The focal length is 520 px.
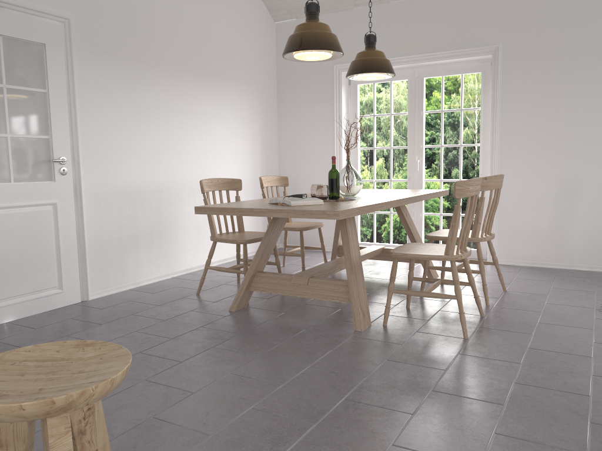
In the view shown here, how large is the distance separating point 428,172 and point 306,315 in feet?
8.97

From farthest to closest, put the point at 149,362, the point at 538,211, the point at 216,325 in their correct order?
the point at 538,211
the point at 216,325
the point at 149,362

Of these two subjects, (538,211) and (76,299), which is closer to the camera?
(76,299)

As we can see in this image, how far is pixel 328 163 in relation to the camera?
5891mm

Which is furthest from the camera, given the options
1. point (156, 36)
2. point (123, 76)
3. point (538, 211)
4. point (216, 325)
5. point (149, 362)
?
point (538, 211)

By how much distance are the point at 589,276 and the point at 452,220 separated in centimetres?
225

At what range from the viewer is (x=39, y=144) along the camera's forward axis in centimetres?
359

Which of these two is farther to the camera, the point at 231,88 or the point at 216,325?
the point at 231,88

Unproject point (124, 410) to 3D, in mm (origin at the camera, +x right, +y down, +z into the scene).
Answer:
(-724, 763, 2145)

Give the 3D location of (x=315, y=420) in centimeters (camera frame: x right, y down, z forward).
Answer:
(6, 76, 203)

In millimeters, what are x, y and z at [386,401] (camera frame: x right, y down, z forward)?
(359, 739, 2187)

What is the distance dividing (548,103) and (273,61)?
2.98 m

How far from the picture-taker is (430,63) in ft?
17.4

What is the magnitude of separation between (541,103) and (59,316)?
14.4 feet

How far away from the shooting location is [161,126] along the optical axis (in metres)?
4.55

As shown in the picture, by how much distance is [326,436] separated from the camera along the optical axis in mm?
1913

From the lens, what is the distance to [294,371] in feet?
8.28

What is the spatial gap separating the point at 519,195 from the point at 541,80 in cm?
106

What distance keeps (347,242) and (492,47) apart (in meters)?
2.83

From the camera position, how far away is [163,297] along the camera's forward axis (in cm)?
401

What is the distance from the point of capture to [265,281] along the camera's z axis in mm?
3571

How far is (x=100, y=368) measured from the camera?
138 centimetres

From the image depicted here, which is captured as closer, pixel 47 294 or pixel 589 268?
pixel 47 294
